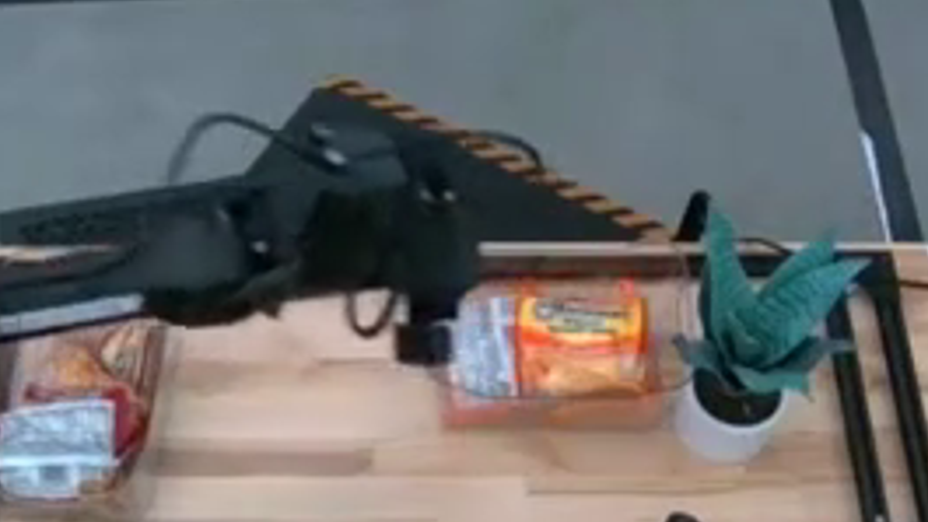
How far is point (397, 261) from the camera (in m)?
0.827
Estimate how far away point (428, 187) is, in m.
0.864
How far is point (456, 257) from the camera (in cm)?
80.0
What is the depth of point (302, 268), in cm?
75.4
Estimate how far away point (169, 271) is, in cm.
74.3
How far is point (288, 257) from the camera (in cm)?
76.0
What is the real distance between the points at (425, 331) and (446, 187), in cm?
11.1
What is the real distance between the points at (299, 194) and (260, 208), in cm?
4.1
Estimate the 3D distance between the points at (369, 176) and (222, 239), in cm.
11.0
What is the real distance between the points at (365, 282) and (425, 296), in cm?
6.7
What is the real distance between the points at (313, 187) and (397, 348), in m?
0.199
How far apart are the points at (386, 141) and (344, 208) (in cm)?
13.6
